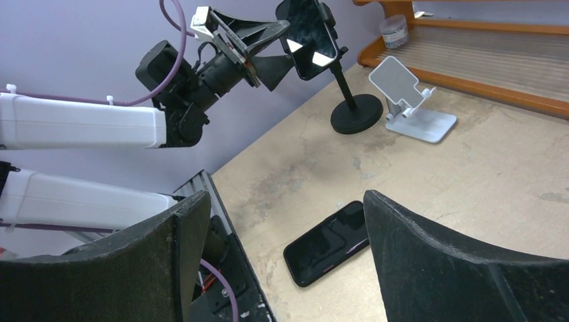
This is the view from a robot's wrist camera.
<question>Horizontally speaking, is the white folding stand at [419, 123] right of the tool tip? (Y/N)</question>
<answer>Y</answer>
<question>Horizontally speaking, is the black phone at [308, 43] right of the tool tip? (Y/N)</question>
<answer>Y</answer>
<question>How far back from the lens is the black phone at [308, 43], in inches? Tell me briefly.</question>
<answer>About 18.4 inches.</answer>
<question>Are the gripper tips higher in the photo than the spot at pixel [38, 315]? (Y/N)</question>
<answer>Y.</answer>
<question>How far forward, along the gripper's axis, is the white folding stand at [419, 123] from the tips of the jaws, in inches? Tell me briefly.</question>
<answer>Looks like 11.8 inches.</answer>
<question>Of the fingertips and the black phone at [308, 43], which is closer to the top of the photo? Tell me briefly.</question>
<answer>The black phone at [308, 43] is nearer the top of the photo than the fingertips.</answer>
